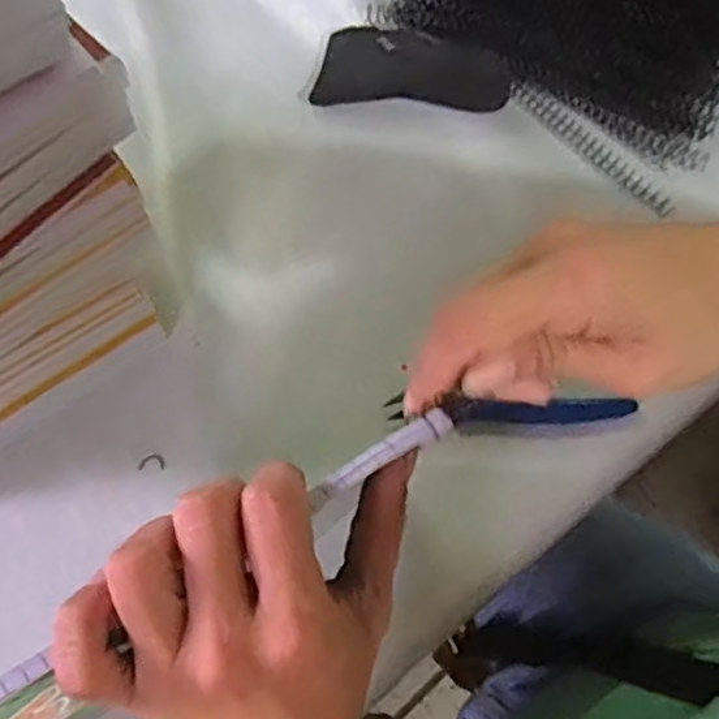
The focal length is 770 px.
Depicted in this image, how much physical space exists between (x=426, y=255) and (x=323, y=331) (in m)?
0.073

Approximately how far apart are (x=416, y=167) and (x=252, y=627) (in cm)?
30.6

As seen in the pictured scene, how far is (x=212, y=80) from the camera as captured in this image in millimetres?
488

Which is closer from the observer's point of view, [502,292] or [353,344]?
[502,292]

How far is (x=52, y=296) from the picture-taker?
35.3cm

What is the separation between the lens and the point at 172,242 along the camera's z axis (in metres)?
0.444

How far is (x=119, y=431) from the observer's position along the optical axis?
401 millimetres

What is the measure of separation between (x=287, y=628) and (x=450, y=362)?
0.093m

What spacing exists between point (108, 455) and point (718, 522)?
1.103 metres

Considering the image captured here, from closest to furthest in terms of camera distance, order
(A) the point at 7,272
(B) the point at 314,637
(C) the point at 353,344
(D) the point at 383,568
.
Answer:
(B) the point at 314,637 → (D) the point at 383,568 → (A) the point at 7,272 → (C) the point at 353,344

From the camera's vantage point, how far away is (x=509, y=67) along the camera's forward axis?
47.5 cm

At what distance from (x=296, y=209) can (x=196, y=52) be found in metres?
0.137

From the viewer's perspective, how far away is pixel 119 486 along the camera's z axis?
1.280ft

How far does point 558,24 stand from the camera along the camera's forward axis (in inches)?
18.41

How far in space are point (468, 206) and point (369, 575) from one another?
248 mm

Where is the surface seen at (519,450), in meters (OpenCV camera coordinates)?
(0.081, 0.046, 0.391)

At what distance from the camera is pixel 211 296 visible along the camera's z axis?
0.429 metres

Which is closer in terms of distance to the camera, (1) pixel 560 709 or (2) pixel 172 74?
(1) pixel 560 709

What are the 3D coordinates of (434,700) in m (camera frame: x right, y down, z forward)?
(0.101, 0.459, 1.037)

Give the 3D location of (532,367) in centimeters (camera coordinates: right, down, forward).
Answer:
(5.6, 0.3, 24.8)

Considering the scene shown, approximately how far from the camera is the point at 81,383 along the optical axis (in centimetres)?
41.3

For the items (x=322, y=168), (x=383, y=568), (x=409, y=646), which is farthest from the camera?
(x=322, y=168)
